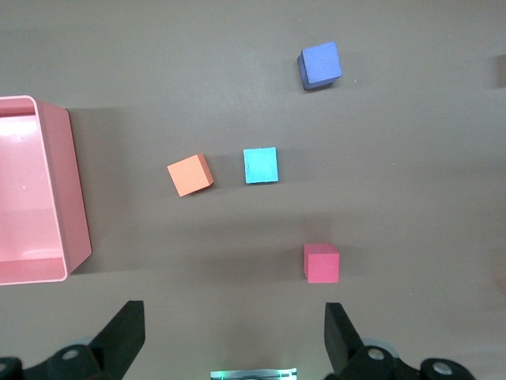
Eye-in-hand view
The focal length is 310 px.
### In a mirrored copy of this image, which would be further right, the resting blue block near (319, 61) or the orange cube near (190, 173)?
the orange cube

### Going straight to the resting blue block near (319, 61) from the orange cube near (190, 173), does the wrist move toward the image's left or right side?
right

